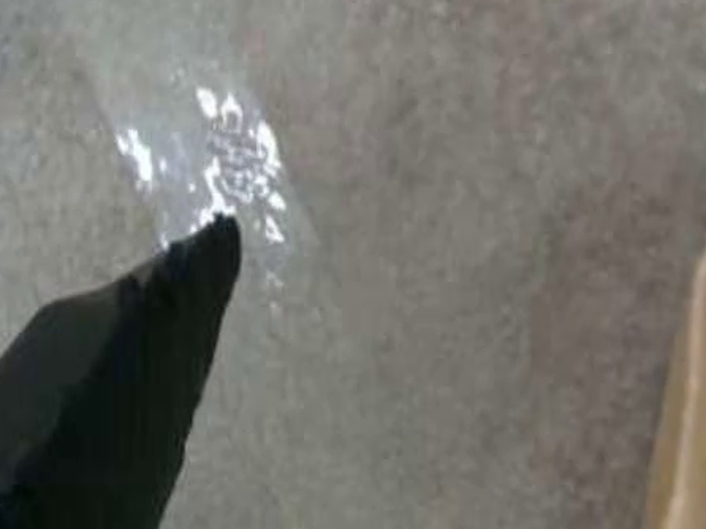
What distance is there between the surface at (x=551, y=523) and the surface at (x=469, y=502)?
They're about 3 cm apart.
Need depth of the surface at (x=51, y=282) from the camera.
I'd estimate 26 cm.
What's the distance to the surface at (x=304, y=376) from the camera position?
Its depth is about 25 cm.
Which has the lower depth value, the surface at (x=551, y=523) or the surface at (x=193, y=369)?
the surface at (x=193, y=369)
